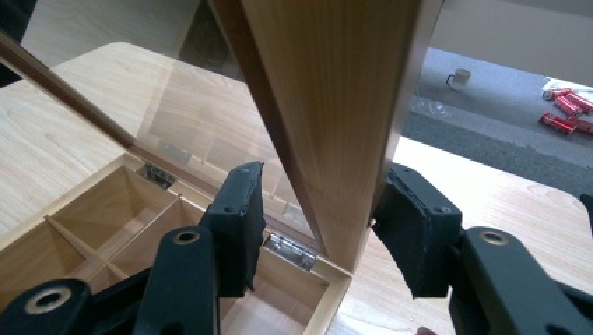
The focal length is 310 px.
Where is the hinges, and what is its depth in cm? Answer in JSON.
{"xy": [290, 250], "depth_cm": 21.8}
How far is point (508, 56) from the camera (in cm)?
126.2
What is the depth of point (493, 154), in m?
1.390
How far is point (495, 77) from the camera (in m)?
1.893
